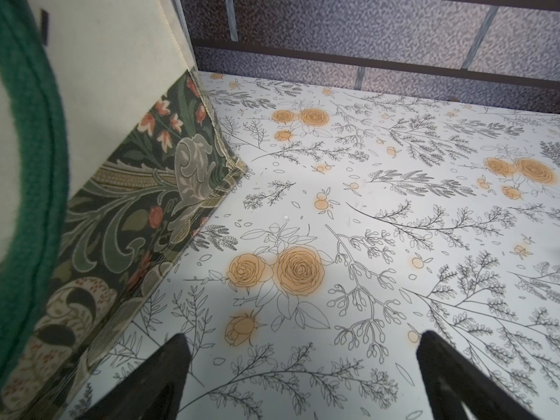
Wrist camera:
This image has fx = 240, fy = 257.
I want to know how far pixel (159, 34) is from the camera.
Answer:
14.6cm
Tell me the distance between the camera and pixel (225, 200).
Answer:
23.1cm
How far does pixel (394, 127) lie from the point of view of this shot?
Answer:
29.9cm
